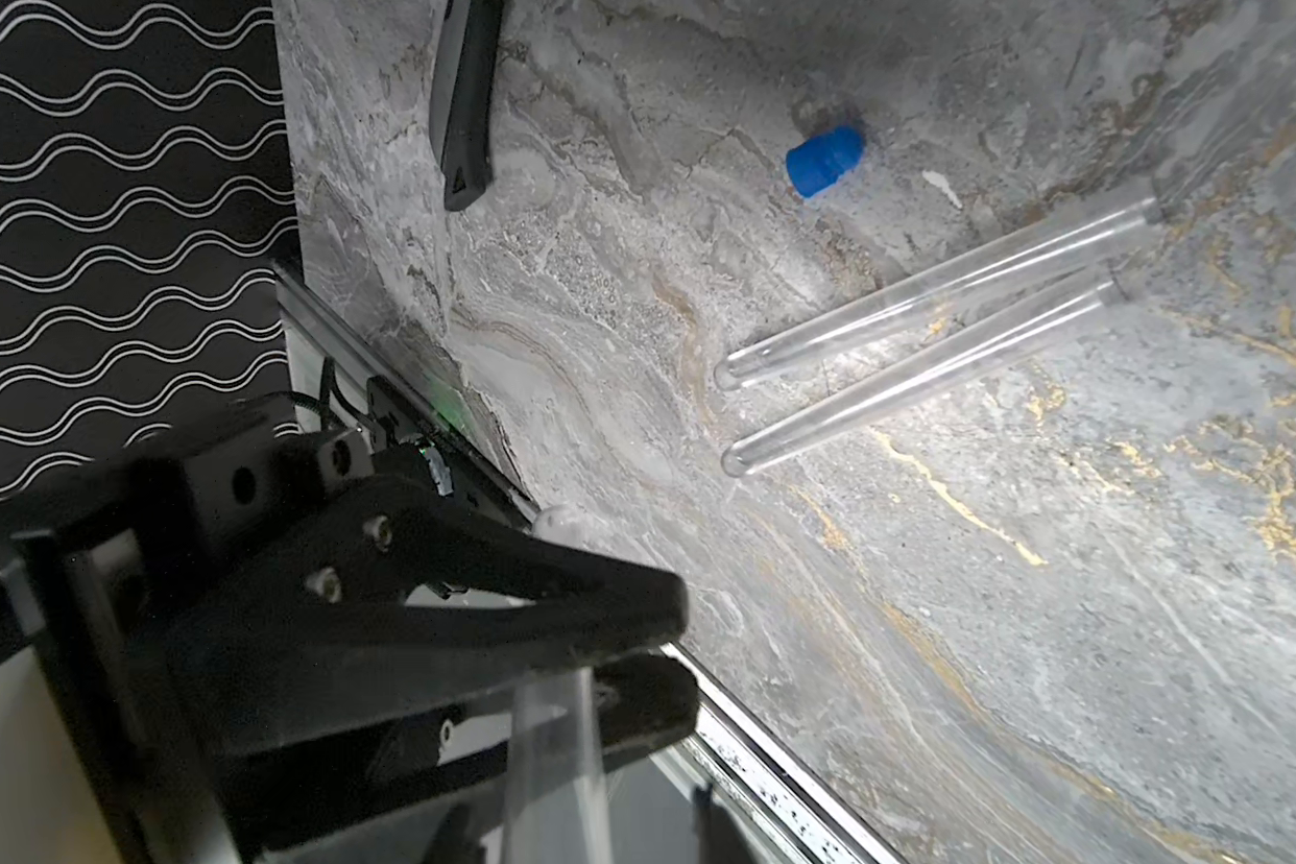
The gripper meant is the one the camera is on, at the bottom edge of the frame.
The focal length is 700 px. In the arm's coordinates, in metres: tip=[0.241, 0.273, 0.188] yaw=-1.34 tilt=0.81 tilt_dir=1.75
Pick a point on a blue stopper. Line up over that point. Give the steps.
Blue stopper: pixel (820, 159)
Spot straight below the gripper: (1049, 451)
Offset right in the image ≈ -0.079 m
Offset up in the image ≈ 0.073 m
Image right, in the arm's axes = (cos(yaw), sin(yaw)) = (cos(-1.34), sin(-1.34)) = (0.229, -0.973)
Image up, in the arm's axes = (-sin(yaw), cos(yaw)) = (0.973, 0.229)
Move = offset right * image right + offset up * image up = -0.079 * (0.229, -0.973) + 0.073 * (0.973, 0.229) = (0.053, 0.094) m
Target = tip + move = (0.241, 0.273) + (0.053, 0.094) = (0.294, 0.367) m
Distance to move = sqrt(0.053^2 + 0.094^2) = 0.108 m
Lined up already (within 0.02 m)? 0.108 >= 0.02, so no
